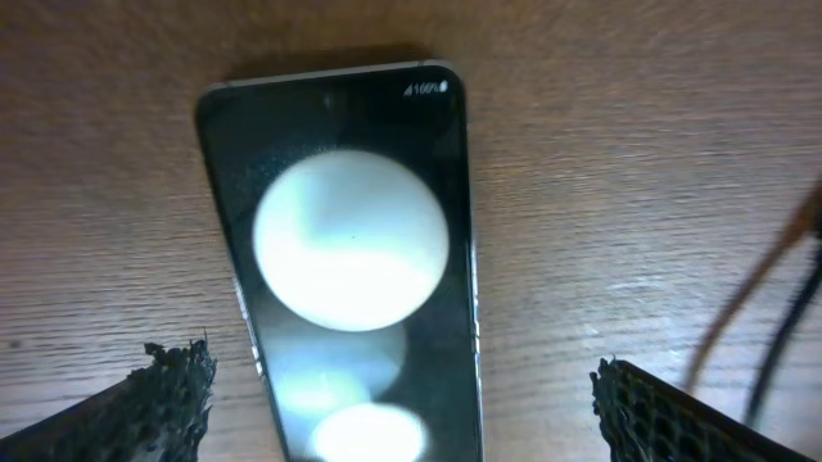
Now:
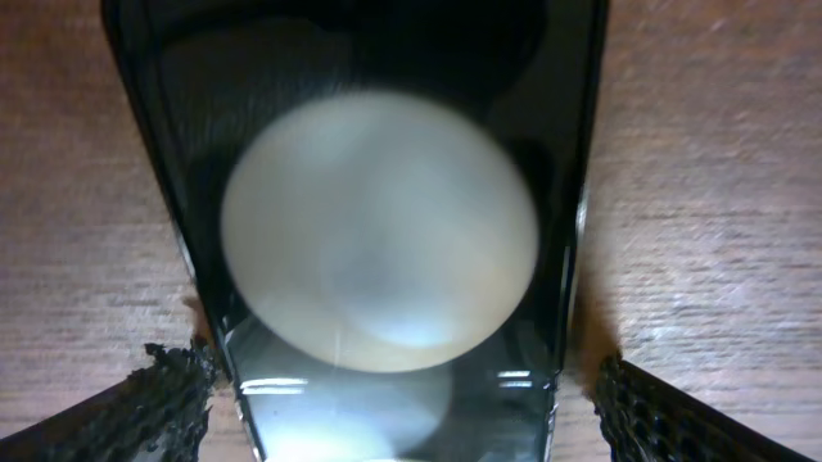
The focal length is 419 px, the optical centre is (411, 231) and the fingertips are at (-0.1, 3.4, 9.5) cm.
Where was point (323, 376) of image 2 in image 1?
[319, 337]
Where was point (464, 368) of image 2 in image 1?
[415, 330]
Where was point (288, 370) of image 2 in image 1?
[295, 333]
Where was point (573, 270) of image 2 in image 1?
[471, 250]
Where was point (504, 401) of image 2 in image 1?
[442, 350]
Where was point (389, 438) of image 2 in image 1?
[366, 384]
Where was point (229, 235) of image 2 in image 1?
[259, 239]
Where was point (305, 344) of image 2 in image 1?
[306, 313]
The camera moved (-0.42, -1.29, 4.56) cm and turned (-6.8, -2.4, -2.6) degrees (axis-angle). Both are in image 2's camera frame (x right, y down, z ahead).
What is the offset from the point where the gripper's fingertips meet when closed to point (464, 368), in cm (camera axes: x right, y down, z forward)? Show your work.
In image 1: (415, 330)
Lens distortion: small
Without the rotation = (415, 330) rotated by (6.8, 2.4, 2.6) degrees = (429, 279)
Disparity in y = 279 - 368 = -89 px
Pixels from centre = 279 - 231 = 48 px
Depth = (focal length · move down - pixels from centre · move ahead) / disparity = (419 · (-1.29) - 48 · 4.56) / (-89) = (-540.51 - 218.88) / (-89) = -759.39 / (-89) = 8.5 cm
Right of the camera = (x - centre x) · depth / focal length = (464 - 411) · 8.5 / 419 = 1.1 cm
Down from the camera = (y - centre y) · depth / focal length = (368 - 231) · 8.5 / 419 = 2.8 cm
From the fingertips = (right, down, depth) - fingertips = (1.1, 2.8, 8.5) - (-0.1, 3.4, 9.5) = (1.2, -0.6, -1.0) cm
Is that point where the fingertips would close? yes
